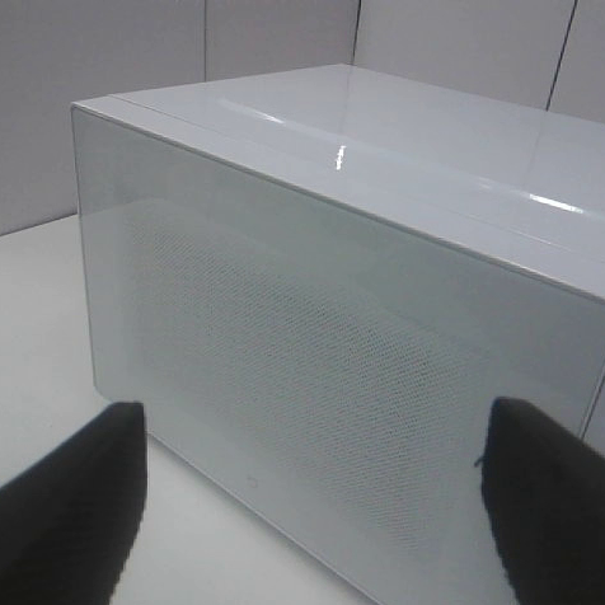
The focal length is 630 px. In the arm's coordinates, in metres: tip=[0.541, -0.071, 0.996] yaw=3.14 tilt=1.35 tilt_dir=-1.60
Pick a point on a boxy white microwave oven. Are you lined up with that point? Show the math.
Boxy white microwave oven: at (339, 257)
Spot straight below the gripper: (304, 510)
Gap right in the picture ≈ 0.023 m
Gap up in the picture ≈ 0.174 m
Picture right, in the arm's axes = (cos(yaw), sin(yaw)) = (cos(3.14), sin(3.14)) = (-1.000, 0.002)
Picture up, in the arm's axes = (-sin(yaw), cos(yaw)) = (-0.002, -1.000)
Move = gap right · picture right + gap up · picture up = 0.023 · (-1.000, 0.002) + 0.174 · (-0.002, -1.000) = (-0.023, -0.174) m
Goal = tip + move = (0.541, -0.071) + (-0.023, -0.174) = (0.518, -0.245) m
Distance to move = √((-0.023)² + (-0.174)²) = 0.176 m
Lined up (within 0.02 m)? 0.176 ≥ 0.02, so no
